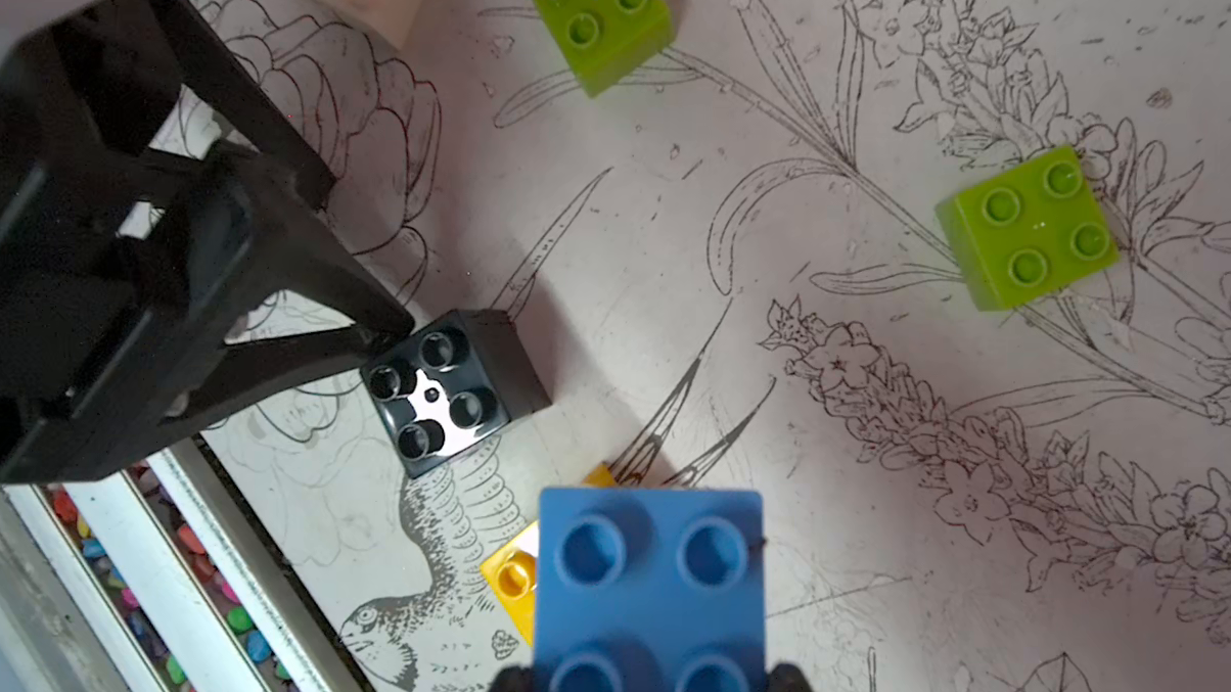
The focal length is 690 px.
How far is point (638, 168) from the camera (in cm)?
21.2
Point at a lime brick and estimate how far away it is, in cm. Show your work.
Position in the image: (1028, 232)
Opposite edges: (1002, 174), (1052, 291)
Size in pixels = √((1052 - 1002)² + (291 - 174)²) = 127 px
Actual size ≈ 3.1 cm
Depth = focal length × actual size / size in pixels = 690 × 3.1 / 127 = 16.8 cm
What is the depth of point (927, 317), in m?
0.20
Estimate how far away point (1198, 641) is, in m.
0.19
